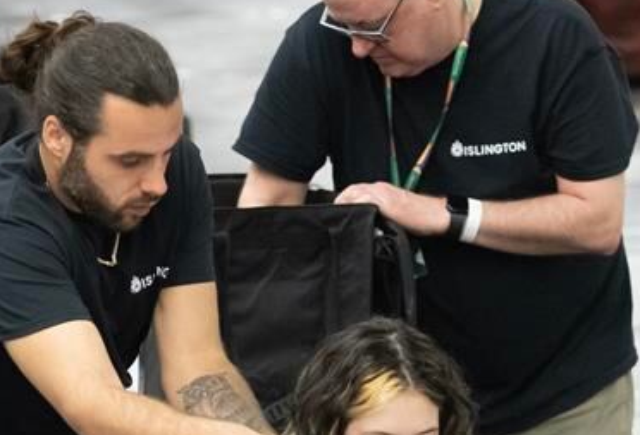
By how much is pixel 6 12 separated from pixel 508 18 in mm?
16335

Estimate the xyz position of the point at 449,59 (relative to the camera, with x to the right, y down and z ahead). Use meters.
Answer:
(0.22, -0.27, 9.17)

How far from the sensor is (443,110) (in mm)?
9251

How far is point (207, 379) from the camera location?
8.32m

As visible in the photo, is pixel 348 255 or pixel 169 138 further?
pixel 348 255

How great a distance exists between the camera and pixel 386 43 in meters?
9.03

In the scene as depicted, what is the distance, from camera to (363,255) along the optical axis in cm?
931

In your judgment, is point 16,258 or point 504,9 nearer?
point 16,258

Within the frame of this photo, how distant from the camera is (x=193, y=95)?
73.8 ft

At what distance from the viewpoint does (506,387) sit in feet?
31.1

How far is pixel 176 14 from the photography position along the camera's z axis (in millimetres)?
25522

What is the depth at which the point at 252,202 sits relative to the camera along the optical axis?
31.7 feet

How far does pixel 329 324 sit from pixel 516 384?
1.13 feet

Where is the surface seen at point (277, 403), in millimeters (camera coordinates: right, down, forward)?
(-72, 316, 9292)

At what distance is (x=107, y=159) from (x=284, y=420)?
4.76 feet

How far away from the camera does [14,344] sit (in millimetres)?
7685

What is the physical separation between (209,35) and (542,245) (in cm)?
1557

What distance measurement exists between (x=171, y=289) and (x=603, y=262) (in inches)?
54.2

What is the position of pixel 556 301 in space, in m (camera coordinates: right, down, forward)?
(0.41, 0.15, 9.46)

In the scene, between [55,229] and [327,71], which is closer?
[55,229]

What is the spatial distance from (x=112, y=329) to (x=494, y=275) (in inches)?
53.5
